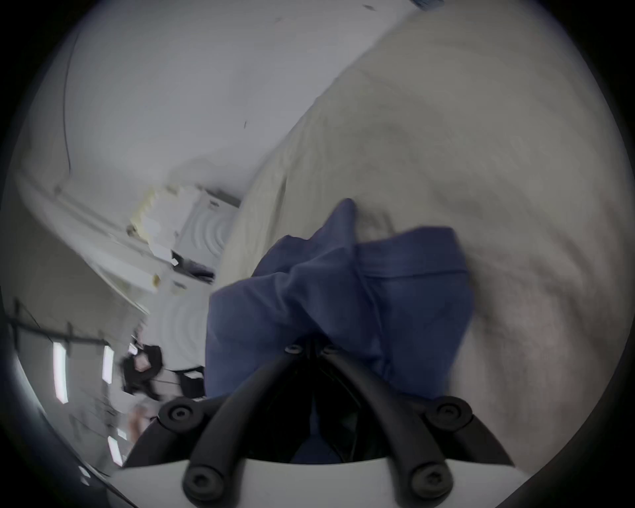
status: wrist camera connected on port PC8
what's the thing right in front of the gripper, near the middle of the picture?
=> a crumpled blue cloth
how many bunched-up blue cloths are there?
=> there's just one bunched-up blue cloth.
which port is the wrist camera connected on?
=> port PC8
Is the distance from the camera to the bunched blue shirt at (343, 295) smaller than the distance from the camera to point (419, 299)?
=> No
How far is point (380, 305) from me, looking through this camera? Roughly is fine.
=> 97 millimeters
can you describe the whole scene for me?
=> a black gripper is at a crumpled blue cloth lying on a wrinkled cream fabric surface. off to the left there's a white surface, some pale boxy objects and a few bright lights in the background. the view is round and distorted, like a fisheye lens.
